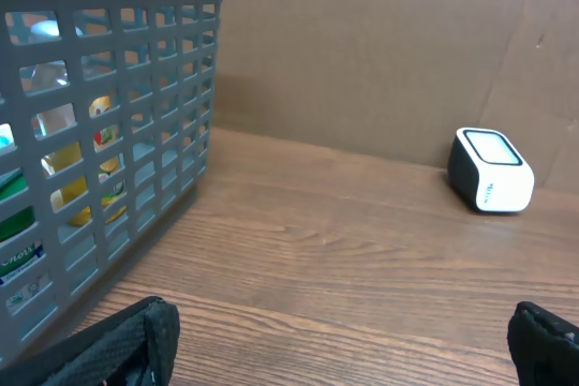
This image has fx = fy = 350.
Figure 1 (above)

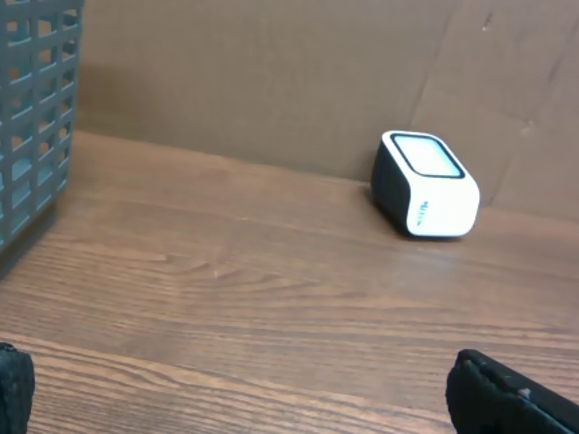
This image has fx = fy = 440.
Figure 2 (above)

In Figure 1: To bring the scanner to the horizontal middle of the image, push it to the left.
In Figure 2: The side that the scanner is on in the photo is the right.
